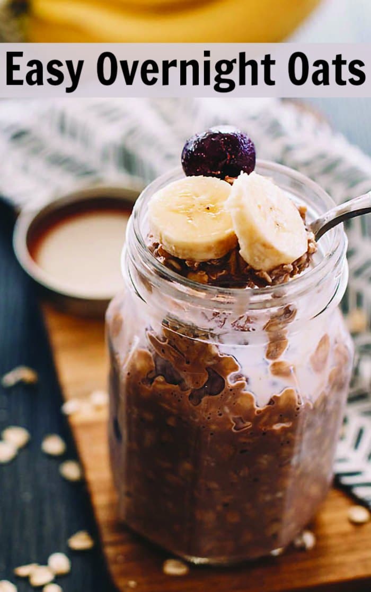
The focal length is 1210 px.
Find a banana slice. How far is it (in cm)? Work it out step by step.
Position in the image: (265, 223)
Edges: (241, 173), (284, 262)
Apparent span = √((284 - 241)² + (262 - 173)²) = 99 px
Actual span ≈ 3.1 cm
Distance = focal length · actual span / apparent span = 1210 · 3.1 / 99 = 37.9 cm
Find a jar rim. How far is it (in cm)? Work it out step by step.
Position in the image: (235, 292)
Edges: (123, 252), (344, 253)
Apparent span = √((344 - 123)² + (253 - 252)²) = 221 px
Actual span ≈ 7.0 cm
Distance = focal length · actual span / apparent span = 1210 · 7.0 / 221 = 38.3 cm
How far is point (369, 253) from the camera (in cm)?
53.5
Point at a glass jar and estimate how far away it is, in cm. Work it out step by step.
Position in the image: (228, 395)
Edges: (204, 561), (261, 162)
Apparent span = √((261 - 204)² + (561 - 162)²) = 403 px
Actual span ≈ 13.9 cm
Distance = focal length · actual span / apparent span = 1210 · 13.9 / 403 = 41.7 cm
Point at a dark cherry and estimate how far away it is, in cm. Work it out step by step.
Position in the image: (219, 153)
Edges: (181, 156), (254, 150)
Apparent span = √((254 - 181)² + (156 - 150)²) = 73 px
Actual span ≈ 2.4 cm
Distance = focal length · actual span / apparent span = 1210 · 2.4 / 73 = 39.8 cm
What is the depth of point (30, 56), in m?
0.458
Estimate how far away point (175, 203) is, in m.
0.388
